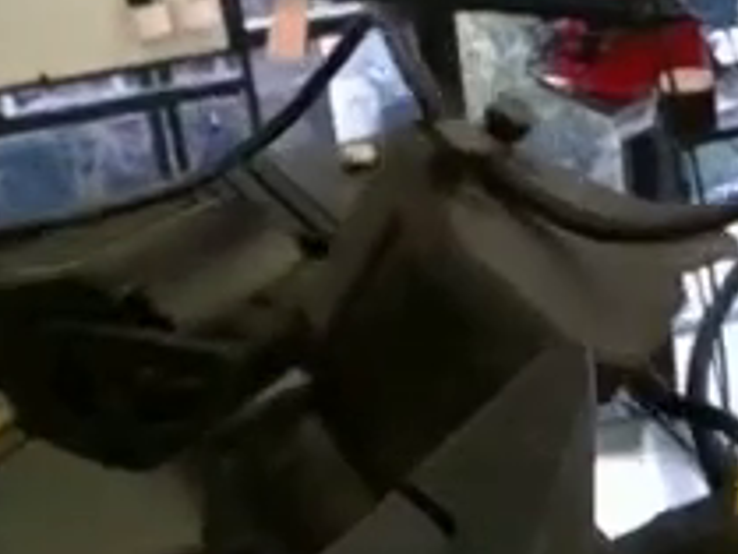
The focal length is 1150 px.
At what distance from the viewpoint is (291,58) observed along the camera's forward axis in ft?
4.008

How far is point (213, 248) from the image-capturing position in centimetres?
32.2

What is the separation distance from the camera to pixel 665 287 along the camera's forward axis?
0.873 feet

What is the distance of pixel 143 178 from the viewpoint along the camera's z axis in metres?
3.123

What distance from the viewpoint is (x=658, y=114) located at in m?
2.097

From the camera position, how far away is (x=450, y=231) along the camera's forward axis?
244 mm

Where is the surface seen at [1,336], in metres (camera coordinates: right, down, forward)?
(-0.093, 0.015, 0.322)

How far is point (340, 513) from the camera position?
284 millimetres

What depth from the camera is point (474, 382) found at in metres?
0.246

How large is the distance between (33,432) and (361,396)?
0.104 meters

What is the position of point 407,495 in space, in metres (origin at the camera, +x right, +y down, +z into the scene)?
(0.003, 0.014, 0.074)

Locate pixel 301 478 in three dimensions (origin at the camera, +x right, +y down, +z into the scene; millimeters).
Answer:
(-15, 48, 288)

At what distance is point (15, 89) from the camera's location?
2936 mm
